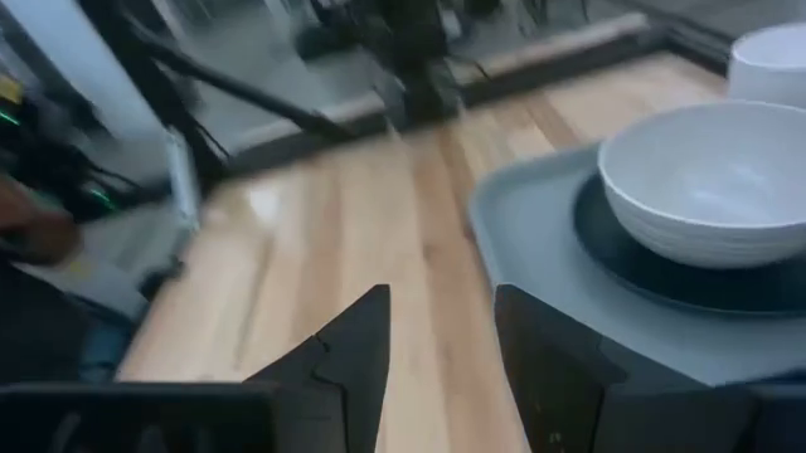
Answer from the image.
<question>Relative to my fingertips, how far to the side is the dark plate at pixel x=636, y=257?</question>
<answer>Right by 17 centimeters</answer>
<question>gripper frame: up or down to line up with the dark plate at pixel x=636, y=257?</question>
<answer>Down</answer>
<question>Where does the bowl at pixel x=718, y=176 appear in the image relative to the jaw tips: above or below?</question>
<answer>Above</answer>
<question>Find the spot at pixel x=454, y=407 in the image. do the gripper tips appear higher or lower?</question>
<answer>Higher</answer>
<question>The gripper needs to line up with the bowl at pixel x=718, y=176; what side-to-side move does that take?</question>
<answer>Right by 24 centimeters</answer>
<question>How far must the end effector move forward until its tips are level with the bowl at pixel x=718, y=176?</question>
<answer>About 22 centimeters</answer>
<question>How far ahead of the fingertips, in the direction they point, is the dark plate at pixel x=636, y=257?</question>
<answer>About 19 centimeters</answer>
